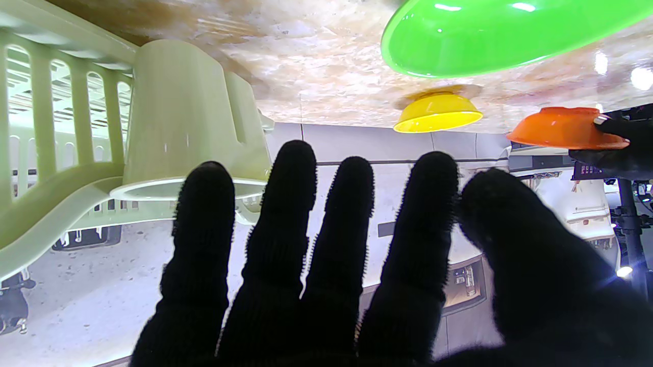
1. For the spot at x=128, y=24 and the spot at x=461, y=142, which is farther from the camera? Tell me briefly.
The spot at x=461, y=142 is more distant.
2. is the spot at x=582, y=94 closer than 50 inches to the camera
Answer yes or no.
yes
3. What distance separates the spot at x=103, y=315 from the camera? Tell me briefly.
About 18.9 inches from the camera.
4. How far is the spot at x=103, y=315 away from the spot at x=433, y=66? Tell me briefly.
24.7 inches
